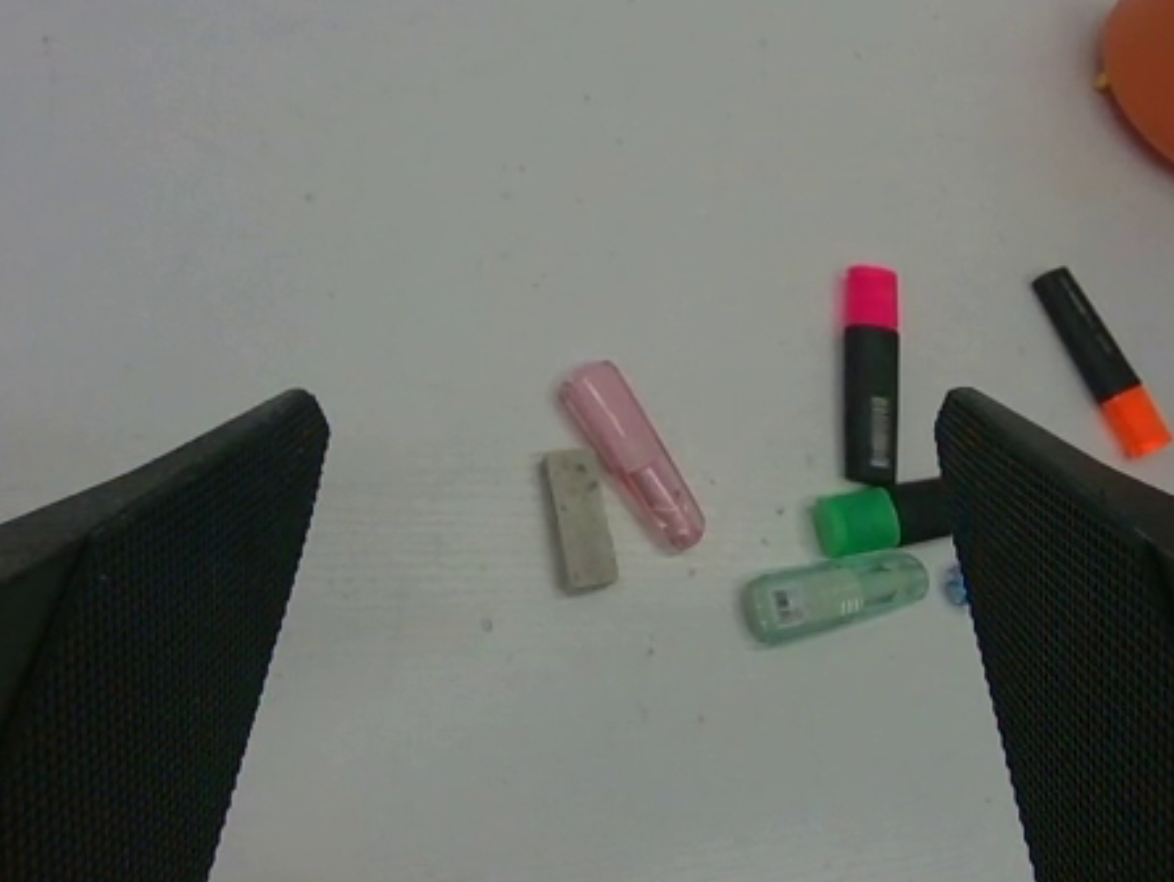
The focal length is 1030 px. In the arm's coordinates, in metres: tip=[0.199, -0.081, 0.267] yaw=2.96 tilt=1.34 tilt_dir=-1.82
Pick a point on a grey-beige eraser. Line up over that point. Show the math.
Grey-beige eraser: at (572, 469)
Spot straight below the gripper: (413, 683)
Error right in the picture ≈ 0.052 m
Error up in the picture ≈ 0.083 m
Picture right, in the arm's axes = (cos(yaw), sin(yaw)) = (cos(2.96), sin(2.96)) = (-0.984, 0.181)
Picture up, in the arm's axes = (-sin(yaw), cos(yaw)) = (-0.181, -0.984)
Move = error right × picture right + error up × picture up = 0.052 × (-0.984, 0.181) + 0.083 × (-0.181, -0.984) = (-0.066, -0.072) m
Target = tip + move = (0.199, -0.081) + (-0.066, -0.072) = (0.133, -0.153) m
Distance to move = √((-0.066)² + (-0.072)²) = 0.098 m
Lined up already (within 0.02 m)? 0.098 ≥ 0.02, so no
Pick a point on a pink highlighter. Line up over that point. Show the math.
Pink highlighter: at (596, 396)
Spot straight below the gripper: (413, 683)
Error right in the picture ≈ 0.061 m
Error up in the picture ≈ 0.116 m
Picture right, in the arm's axes = (cos(yaw), sin(yaw)) = (cos(2.96), sin(2.96)) = (-0.984, 0.181)
Picture up, in the arm's axes = (-sin(yaw), cos(yaw)) = (-0.181, -0.984)
Move = error right × picture right + error up × picture up = 0.061 × (-0.984, 0.181) + 0.116 × (-0.181, -0.984) = (-0.081, -0.103) m
Target = tip + move = (0.199, -0.081) + (-0.081, -0.103) = (0.118, -0.184) m
Distance to move = √((-0.081)² + (-0.103)²) = 0.131 m
Lined up already (within 0.02 m)? 0.131 ≥ 0.02, so no
